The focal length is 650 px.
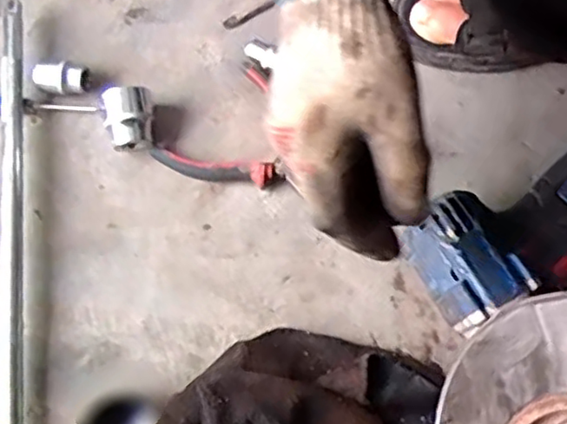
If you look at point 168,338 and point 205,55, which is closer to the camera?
point 168,338

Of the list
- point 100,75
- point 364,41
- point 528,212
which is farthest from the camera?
point 100,75

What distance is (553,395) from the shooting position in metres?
0.340

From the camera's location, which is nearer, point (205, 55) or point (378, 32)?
point (378, 32)

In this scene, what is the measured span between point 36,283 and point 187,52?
0.231 m

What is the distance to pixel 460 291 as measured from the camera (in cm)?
42.9

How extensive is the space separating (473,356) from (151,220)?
10.11 inches

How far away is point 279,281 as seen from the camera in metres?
0.488

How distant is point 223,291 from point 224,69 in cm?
19.4

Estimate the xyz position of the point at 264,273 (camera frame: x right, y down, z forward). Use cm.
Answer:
(-1.4, 4.6, 49.0)

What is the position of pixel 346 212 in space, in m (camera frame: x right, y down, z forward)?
(0.033, 0.000, 0.337)

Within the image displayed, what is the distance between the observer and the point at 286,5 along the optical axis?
1.127 feet

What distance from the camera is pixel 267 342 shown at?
45.9cm

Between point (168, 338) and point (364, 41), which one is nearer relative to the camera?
point (364, 41)

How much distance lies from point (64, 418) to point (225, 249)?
0.530 ft

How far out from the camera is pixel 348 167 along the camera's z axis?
33.0 cm

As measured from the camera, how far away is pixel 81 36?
56.8 centimetres

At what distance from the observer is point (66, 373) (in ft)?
1.523

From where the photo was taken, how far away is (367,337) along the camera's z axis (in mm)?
474

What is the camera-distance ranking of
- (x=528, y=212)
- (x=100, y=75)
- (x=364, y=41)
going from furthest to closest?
(x=100, y=75) → (x=528, y=212) → (x=364, y=41)

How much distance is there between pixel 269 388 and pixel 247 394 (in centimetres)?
1.6

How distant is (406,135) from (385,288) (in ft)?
0.623

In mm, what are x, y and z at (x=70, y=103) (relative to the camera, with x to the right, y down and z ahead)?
(-177, -91, 538)
